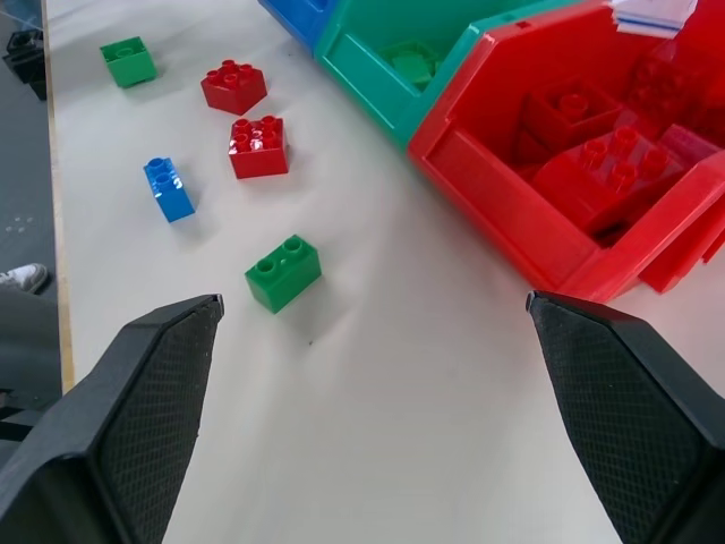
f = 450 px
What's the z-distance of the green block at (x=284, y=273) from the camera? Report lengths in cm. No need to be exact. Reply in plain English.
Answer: That's 20 cm.
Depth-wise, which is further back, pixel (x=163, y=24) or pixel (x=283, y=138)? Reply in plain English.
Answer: Pixel (x=163, y=24) is further.
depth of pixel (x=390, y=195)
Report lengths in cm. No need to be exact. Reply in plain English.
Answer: Around 25 cm.
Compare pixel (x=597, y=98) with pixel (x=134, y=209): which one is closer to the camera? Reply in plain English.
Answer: Pixel (x=597, y=98) is closest.
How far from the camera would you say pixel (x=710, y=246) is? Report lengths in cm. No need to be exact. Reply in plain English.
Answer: 19 cm, roughly.
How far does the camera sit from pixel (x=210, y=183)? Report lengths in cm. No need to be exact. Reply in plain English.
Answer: 28 cm, roughly.
